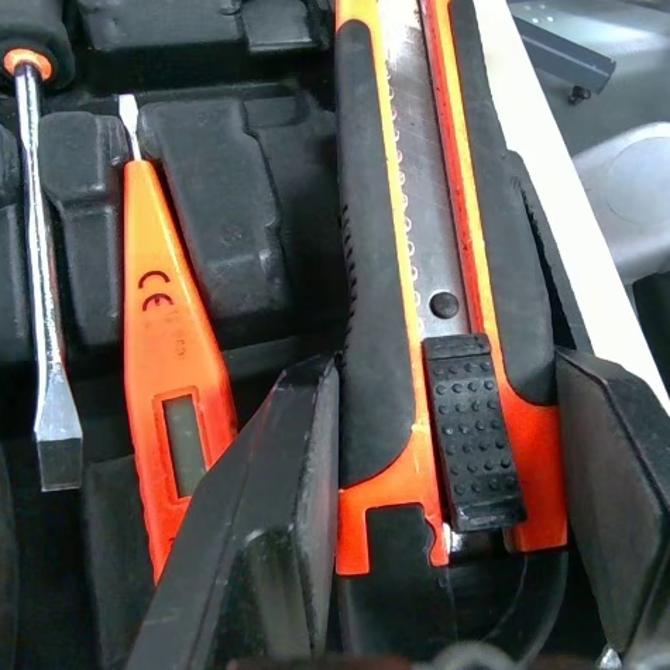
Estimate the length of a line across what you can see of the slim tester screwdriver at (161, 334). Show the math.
True span ≈ 1.5 cm
Edges: (124, 339), (210, 329)
Apparent span = sqrt((210 - 124)^2 + (339 - 329)^2) = 87 px
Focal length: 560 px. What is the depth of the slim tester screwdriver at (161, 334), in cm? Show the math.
Depth = focal length * true span / apparent span = 560 * 1.5 / 87 = 9.7 cm
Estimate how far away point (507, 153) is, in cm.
11.2
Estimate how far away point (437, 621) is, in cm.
8.3
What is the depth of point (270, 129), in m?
0.14
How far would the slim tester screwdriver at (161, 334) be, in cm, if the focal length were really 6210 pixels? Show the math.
Depth = focal length * true span / apparent span = 6210 * 1.5 / 87 = 107.1 cm
